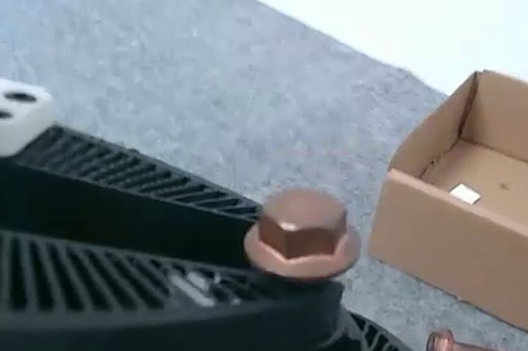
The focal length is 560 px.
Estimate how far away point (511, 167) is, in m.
0.458
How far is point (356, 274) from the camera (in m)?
0.350
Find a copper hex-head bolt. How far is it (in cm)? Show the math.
Location: (302, 237)
Edges: (246, 234), (356, 234)
Size in the image = 356 - 246 = 110 px
Actual size ~ 2.2 cm
Distance from the camera = focal length * actual size / size in the image = 560 * 2.2 / 110 = 11.2 cm
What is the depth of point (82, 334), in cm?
7.4
